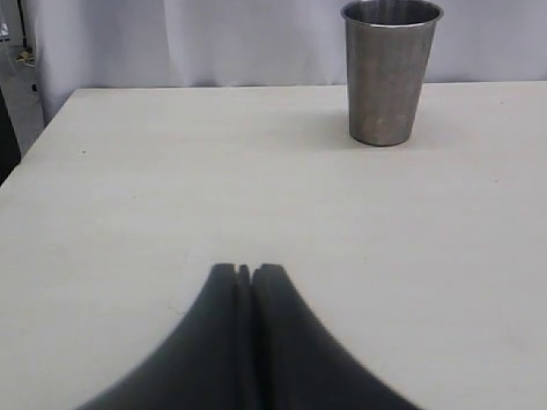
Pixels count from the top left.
How far does the camera sit from pixel [138, 283], in mm? Answer: 400
How far does the camera sit from pixel [492, 379], in mm? Answer: 329
How far does the camera sit from pixel [224, 191], in mm? Answer: 496
How far does the camera sit from pixel [245, 156], in mm? Answer: 544
How far does the camera sit from pixel [276, 123], in mm? Answer: 602
How far does the camera sit from pixel [366, 51], in mm? Answer: 496
